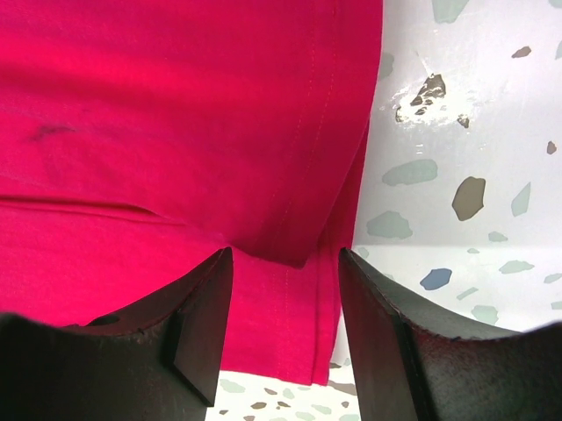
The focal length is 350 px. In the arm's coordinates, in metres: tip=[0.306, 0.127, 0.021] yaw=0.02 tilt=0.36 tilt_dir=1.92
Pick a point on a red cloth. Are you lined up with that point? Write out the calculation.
Red cloth: at (174, 131)
Spot straight below the gripper: (287, 245)
Offset right in the picture ≈ -0.044 m
Offset up in the picture ≈ 0.052 m
Picture right, in the arm's axes = (cos(yaw), sin(yaw)) = (cos(0.02), sin(0.02)) = (1.000, 0.020)
Picture up, in the arm's axes = (-sin(yaw), cos(yaw)) = (-0.020, 1.000)
Move = offset right × picture right + offset up × picture up = -0.044 × (1.000, 0.020) + 0.052 × (-0.020, 1.000) = (-0.045, 0.051) m
Goal = tip + move = (0.306, 0.127) + (-0.045, 0.051) = (0.261, 0.178) m
Distance to move = √((-0.045)² + 0.051²) = 0.068 m
Lined up (within 0.02 m)? 0.068 ≥ 0.02, so no
